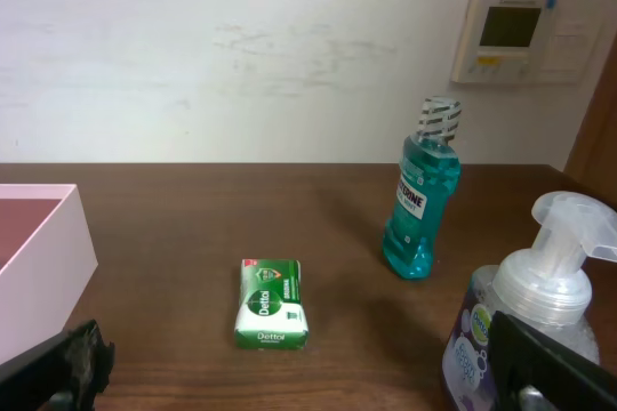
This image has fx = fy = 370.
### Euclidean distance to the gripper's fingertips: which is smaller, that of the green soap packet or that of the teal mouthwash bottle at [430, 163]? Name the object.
The green soap packet

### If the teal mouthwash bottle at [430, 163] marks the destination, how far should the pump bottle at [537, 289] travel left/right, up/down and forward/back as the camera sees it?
Left by 0.2 centimetres, up by 8.0 centimetres, forward by 13.6 centimetres

